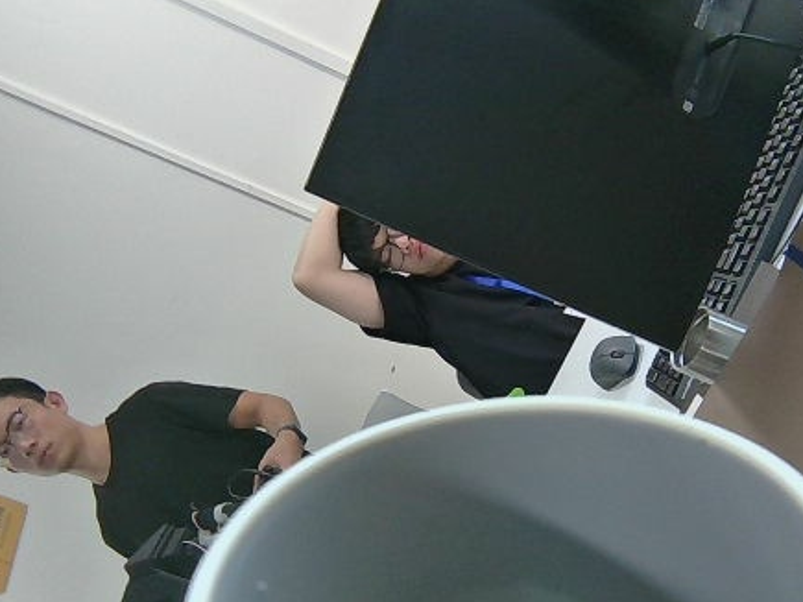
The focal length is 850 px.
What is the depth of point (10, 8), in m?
2.33
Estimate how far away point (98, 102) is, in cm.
243.2
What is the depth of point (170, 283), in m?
2.63
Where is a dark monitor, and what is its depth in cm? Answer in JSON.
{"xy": [552, 119], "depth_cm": 63.6}
